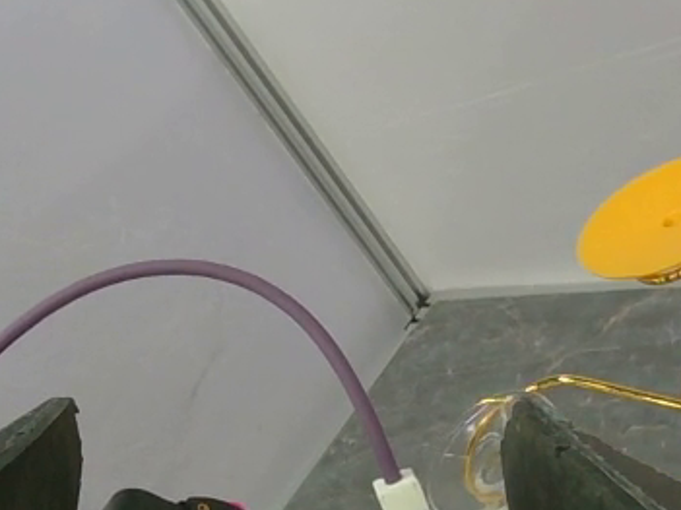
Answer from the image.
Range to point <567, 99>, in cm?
80.6 cm
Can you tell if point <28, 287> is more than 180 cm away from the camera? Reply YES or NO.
NO
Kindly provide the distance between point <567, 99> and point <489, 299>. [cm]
29.3 cm
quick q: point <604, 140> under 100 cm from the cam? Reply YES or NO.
YES
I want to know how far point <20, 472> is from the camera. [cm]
11.0 cm
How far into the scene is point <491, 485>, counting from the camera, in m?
0.291 m
